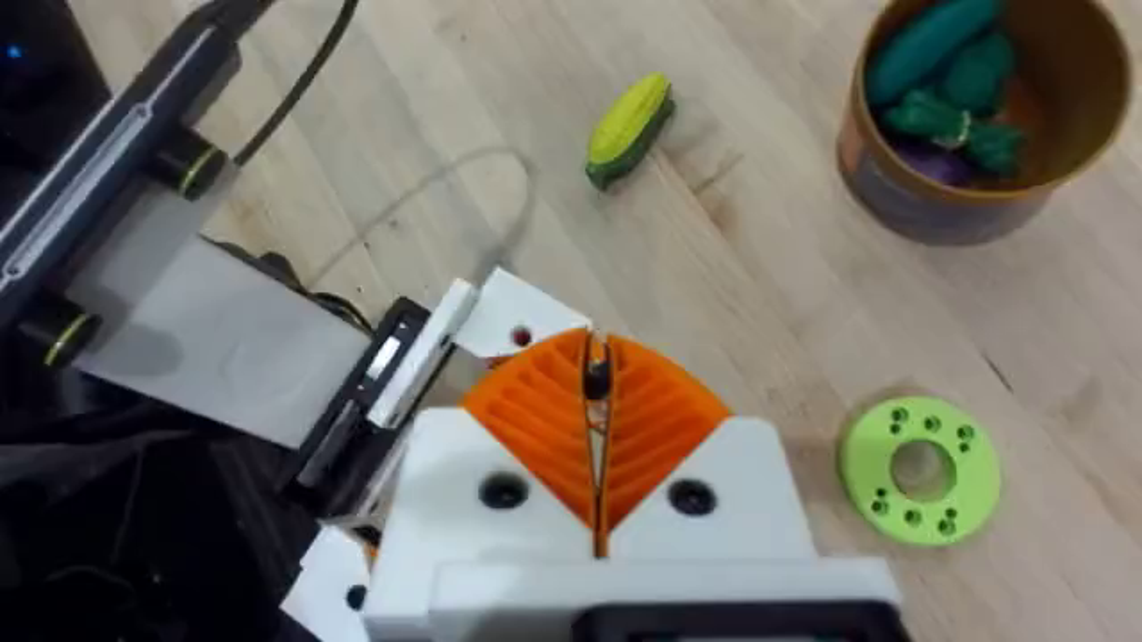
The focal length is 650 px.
From the image, the width of the yellow-green vegetable at [628, 123] is estimated at 38 mm.
The real-world length of the yellow-green vegetable at [628, 123] comes to approximately 89 mm.
The orange bucket at [928, 188] has a depth from the camera of 348 mm.
